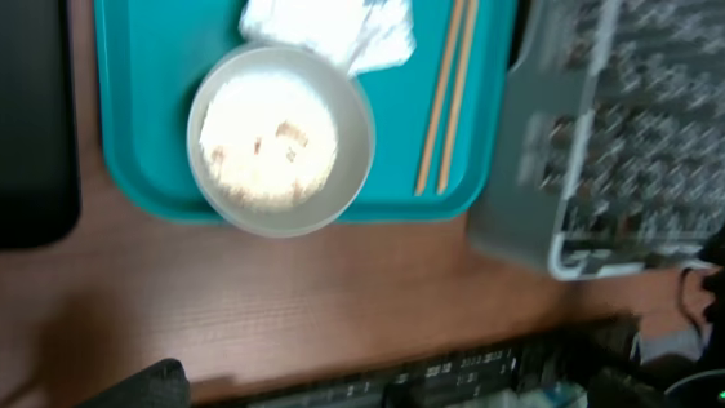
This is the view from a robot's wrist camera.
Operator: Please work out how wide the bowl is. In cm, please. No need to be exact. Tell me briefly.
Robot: About 12 cm, judging by the image.
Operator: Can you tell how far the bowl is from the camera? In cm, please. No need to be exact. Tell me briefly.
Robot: Approximately 29 cm.
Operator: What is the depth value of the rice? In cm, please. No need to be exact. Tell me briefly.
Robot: Looks like 29 cm.
